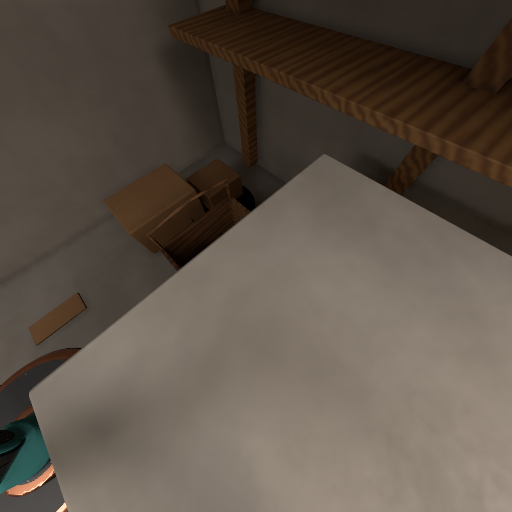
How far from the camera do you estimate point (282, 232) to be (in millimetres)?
616

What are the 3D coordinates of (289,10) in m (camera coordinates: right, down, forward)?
(0.166, -1.215, 0.914)

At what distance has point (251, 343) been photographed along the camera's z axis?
47.7cm

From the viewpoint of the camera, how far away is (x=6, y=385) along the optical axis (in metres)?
0.769

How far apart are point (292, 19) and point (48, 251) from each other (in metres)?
2.305

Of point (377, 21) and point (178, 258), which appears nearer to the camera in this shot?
point (377, 21)

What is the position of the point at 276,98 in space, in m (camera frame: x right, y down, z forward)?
(0.142, -1.088, 1.275)

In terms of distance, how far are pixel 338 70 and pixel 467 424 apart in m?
1.095

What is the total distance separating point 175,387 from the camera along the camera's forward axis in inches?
17.42

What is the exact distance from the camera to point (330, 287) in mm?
531

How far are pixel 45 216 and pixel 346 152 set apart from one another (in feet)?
7.155

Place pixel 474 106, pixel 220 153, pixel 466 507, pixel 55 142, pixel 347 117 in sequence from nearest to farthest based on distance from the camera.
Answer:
pixel 466 507, pixel 474 106, pixel 347 117, pixel 55 142, pixel 220 153

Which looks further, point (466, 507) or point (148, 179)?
point (148, 179)

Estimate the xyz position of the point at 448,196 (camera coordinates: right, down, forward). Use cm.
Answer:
(98.2, -30.4, 94.2)

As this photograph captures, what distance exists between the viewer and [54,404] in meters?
0.437

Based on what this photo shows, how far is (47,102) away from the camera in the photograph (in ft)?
3.459

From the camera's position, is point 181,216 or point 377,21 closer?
point 377,21

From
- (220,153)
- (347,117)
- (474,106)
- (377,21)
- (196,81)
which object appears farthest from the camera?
(220,153)

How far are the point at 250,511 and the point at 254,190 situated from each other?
1796mm

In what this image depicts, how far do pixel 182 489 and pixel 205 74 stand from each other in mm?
2290

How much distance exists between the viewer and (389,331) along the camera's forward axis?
18.78 inches

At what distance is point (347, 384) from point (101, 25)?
1987 mm

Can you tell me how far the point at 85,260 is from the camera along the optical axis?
1508 mm
